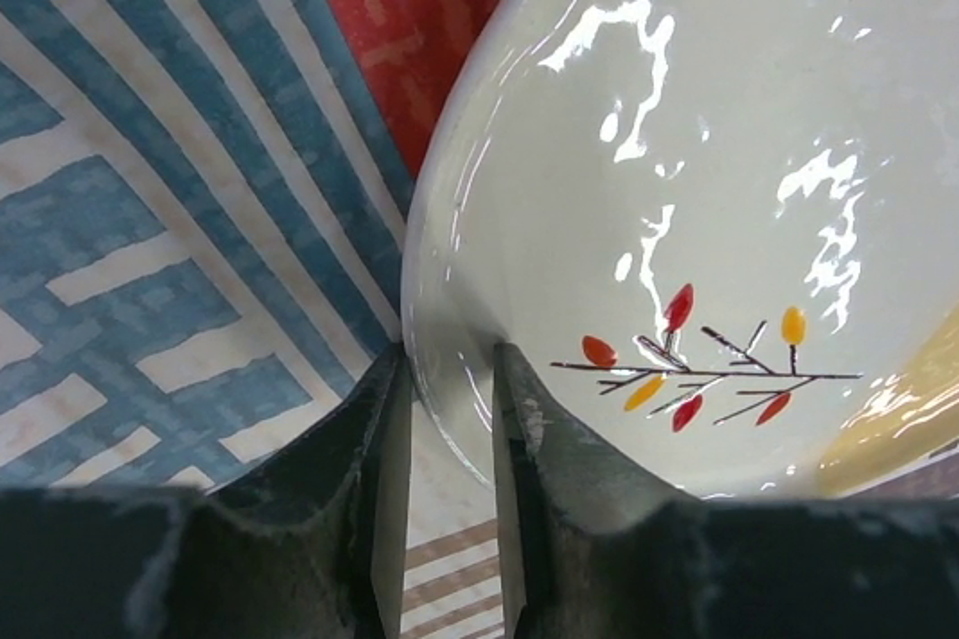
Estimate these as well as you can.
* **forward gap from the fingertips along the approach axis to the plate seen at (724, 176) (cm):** 2
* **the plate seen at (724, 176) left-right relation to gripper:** right
